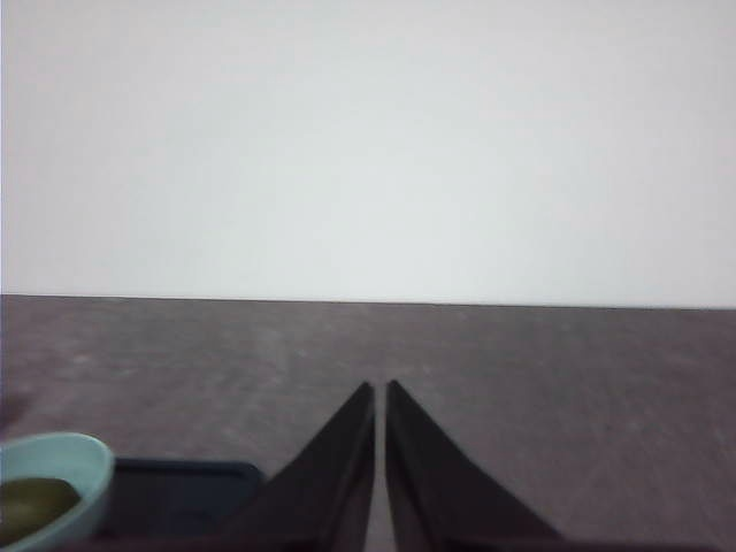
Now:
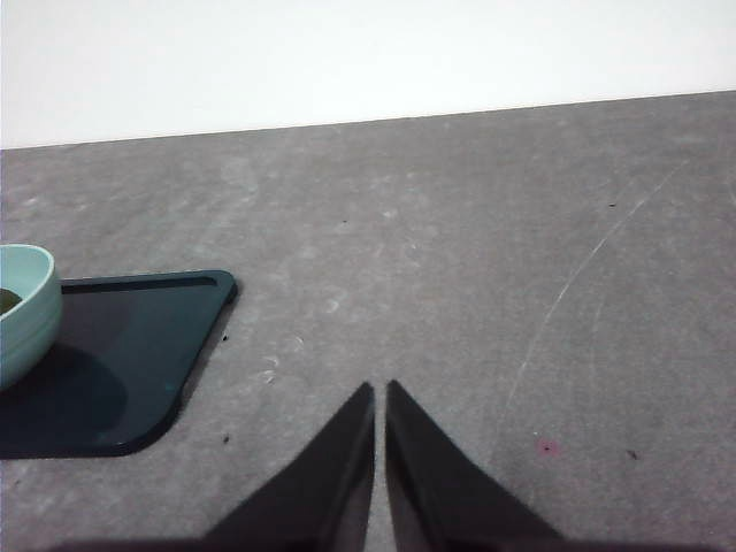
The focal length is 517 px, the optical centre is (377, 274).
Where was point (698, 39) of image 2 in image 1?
[688, 263]
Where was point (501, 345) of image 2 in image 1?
out of view
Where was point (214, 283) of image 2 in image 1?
[241, 476]
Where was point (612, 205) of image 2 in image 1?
[608, 427]
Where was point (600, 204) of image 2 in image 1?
[598, 424]
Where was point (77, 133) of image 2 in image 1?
[130, 290]
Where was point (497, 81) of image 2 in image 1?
[507, 281]
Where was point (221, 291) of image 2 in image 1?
[247, 486]
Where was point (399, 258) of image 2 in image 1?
hidden
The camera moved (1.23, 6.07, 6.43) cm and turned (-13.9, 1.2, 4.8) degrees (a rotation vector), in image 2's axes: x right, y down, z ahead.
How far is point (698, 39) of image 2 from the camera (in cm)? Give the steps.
Same point in image 1: (688, 263)
Lens distortion: small
With the camera's turn undone = (688, 263) rotated by (13.9, -1.2, -4.8) degrees = (679, 109)
Parallax in y = 109 - 39 = 70 px
Pixels from centre = 109 - 274 = -165 px
Depth = (focal length × move down - pixels from centre × move ahead) / parallax = (517 × 6.07 - (-165) × 6.43) / 70 = (3138.19 - (-1060.95)) / 70 = 4199.14 / 70 = 60.0 cm
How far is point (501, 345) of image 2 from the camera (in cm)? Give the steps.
Same point in image 1: out of view, so can't triangulate
Depth ≈ 30.2 cm
